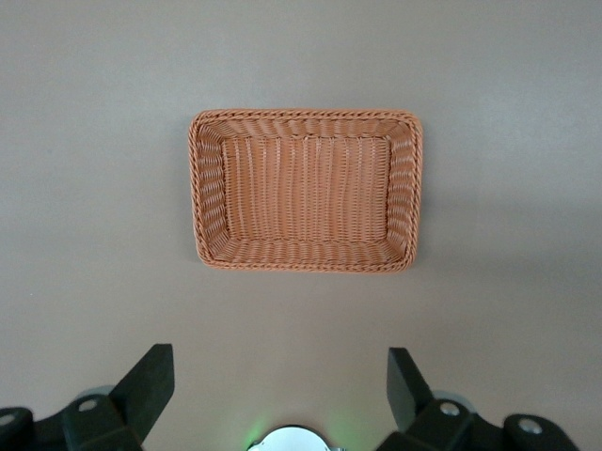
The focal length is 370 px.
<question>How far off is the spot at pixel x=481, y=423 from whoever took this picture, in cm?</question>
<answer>Approx. 10.6 cm</answer>
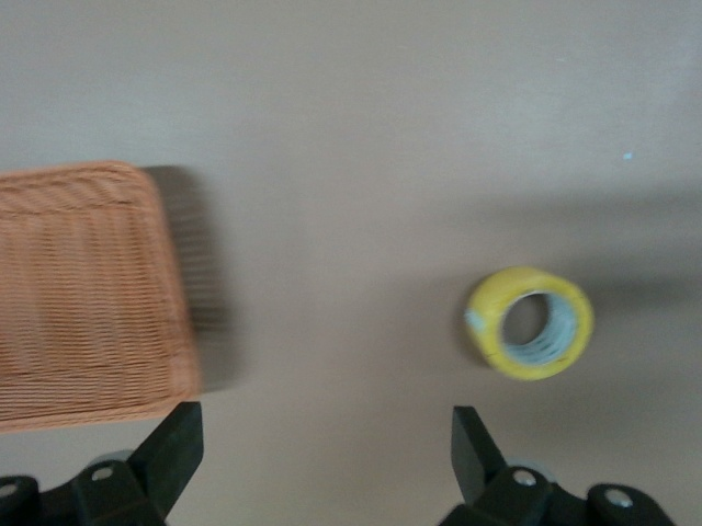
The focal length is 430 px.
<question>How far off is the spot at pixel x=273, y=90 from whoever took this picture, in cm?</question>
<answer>Approx. 41.0 cm</answer>
